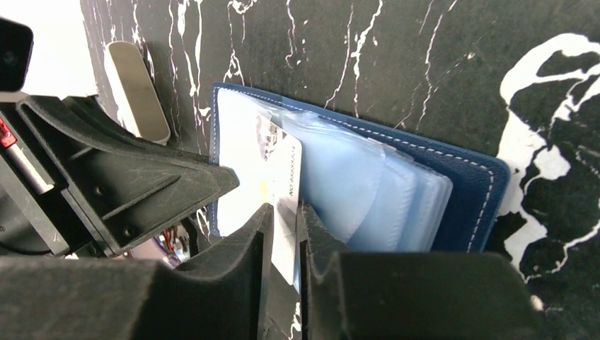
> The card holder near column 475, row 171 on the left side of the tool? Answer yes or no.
No
